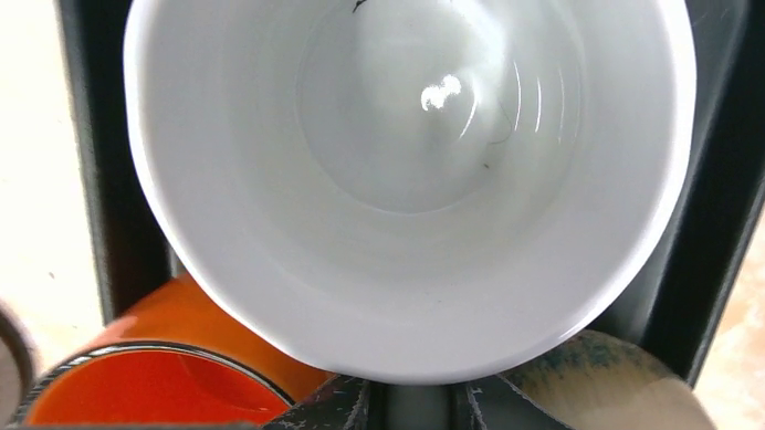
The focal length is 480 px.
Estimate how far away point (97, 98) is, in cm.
15.6
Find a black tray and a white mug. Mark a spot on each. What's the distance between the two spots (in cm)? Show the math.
Black tray: at (760, 38), depth: about 16.9 cm
White mug: at (411, 155), depth: about 15.1 cm
Difference across the image: about 13.3 cm
Depth difference = 16.9 - 15.1 = 1.8 cm
Straight-line distance = sqrt(difference across the image^2 + depth difference^2) = sqrt(13.3^2 + 1.8^2) = 13.4 cm
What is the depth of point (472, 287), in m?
0.11
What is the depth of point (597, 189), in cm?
10.4
